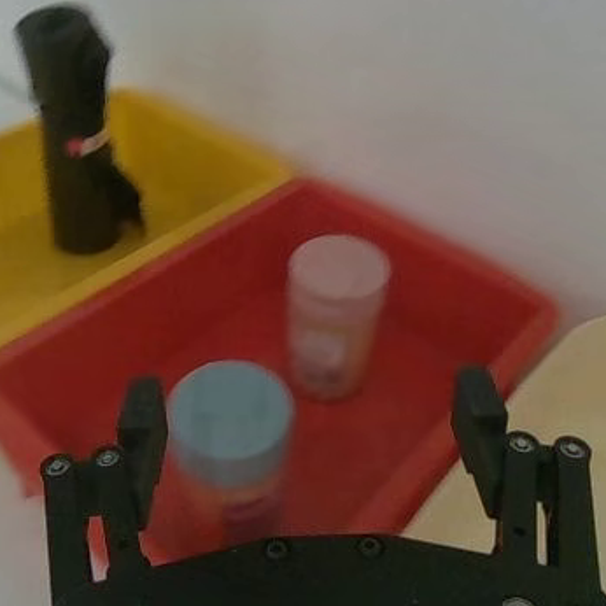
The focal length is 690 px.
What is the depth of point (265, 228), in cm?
41.9
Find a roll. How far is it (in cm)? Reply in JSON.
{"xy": [74, 121], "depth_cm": 40.4}
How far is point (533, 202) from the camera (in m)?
0.377
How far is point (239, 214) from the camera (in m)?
0.405
